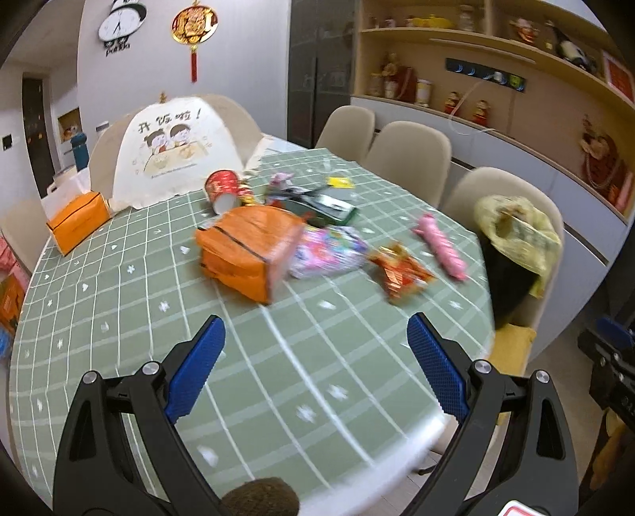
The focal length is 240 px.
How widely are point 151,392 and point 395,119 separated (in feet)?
4.624

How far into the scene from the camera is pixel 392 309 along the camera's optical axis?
0.282m

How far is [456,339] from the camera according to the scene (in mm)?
245

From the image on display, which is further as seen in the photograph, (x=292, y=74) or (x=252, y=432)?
(x=292, y=74)

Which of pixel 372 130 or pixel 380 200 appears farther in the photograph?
pixel 372 130

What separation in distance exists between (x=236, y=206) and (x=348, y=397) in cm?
35.2

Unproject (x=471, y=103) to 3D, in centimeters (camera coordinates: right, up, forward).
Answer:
(85.3, 81.9, 93.6)

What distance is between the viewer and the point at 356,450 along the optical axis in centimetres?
15.6

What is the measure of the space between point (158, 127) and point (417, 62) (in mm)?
1484

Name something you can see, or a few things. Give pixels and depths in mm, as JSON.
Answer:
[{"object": "red paper cup", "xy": [222, 189], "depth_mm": 402}, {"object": "green checked tablecloth", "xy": [131, 302], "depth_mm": 257}, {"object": "orange packet", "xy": [250, 254], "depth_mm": 265}]

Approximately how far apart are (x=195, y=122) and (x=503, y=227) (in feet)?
2.479

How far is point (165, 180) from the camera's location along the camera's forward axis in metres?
0.482

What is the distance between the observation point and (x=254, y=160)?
0.656 m

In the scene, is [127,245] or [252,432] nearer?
[252,432]

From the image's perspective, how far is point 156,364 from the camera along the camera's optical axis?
0.066 metres

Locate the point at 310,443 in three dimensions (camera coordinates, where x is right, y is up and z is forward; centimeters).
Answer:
(-0.4, -16.1, 16.0)

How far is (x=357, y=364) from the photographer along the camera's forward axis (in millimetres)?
226

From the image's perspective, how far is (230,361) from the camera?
21.6 cm
